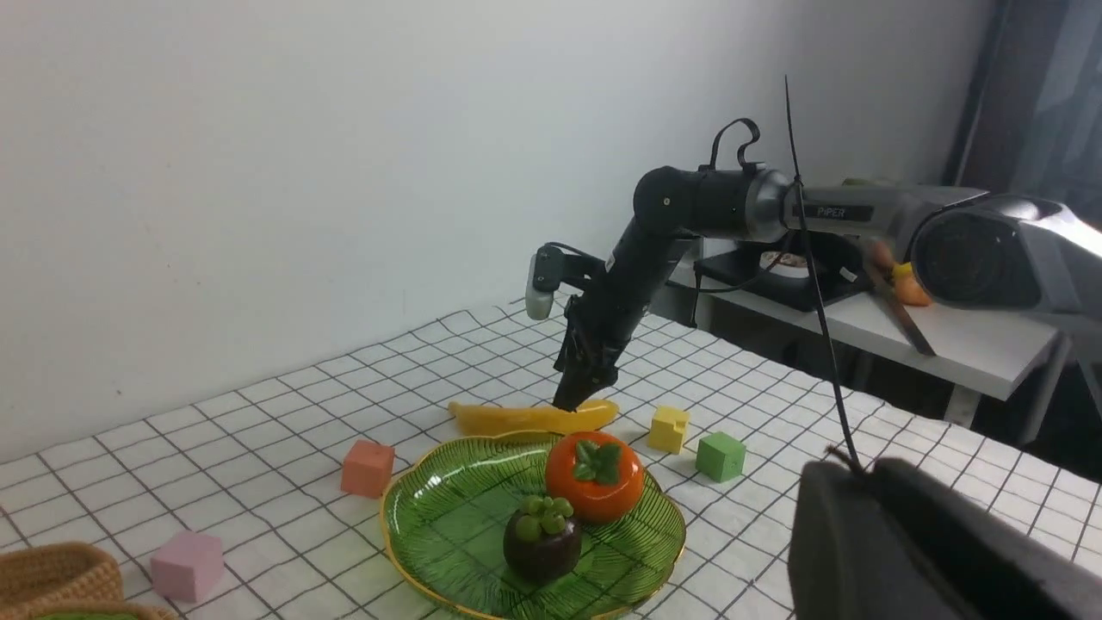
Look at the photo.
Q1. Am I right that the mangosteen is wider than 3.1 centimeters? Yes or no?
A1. yes

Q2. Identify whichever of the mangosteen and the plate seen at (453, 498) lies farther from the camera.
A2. the plate

